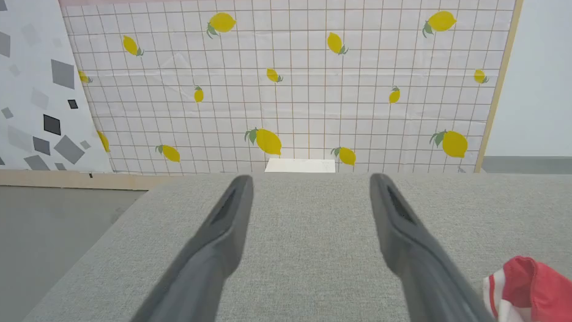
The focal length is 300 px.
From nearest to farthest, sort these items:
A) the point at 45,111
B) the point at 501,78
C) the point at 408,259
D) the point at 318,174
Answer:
the point at 408,259 < the point at 318,174 < the point at 501,78 < the point at 45,111

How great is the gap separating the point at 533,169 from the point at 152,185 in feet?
4.74

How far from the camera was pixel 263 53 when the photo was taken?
0.85 meters

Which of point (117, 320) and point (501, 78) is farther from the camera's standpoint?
point (501, 78)

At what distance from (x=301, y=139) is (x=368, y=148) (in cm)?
21.5

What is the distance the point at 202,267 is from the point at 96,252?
1.128 ft

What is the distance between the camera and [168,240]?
0.34 meters

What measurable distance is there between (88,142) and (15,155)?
0.35m

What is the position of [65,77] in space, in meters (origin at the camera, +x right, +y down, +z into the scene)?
(-0.694, -0.264, 0.947)

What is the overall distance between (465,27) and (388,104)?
0.28 m

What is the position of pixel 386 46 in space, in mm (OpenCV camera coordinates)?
(277, -315, 804)

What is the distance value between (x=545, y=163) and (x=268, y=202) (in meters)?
1.22

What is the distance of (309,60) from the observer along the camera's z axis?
2.763 feet

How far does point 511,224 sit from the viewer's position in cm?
31.1

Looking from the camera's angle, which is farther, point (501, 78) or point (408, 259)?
point (501, 78)

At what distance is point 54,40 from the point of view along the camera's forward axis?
893 millimetres

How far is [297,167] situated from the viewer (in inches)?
37.11

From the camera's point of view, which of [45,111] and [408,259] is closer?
[408,259]

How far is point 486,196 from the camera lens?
0.37 metres

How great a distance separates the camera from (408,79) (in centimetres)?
83.5

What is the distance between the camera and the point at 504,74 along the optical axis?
0.79 m

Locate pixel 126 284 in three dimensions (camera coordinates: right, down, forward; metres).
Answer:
(-0.154, 0.119, 0.288)

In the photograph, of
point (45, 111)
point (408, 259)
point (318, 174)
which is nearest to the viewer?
point (408, 259)
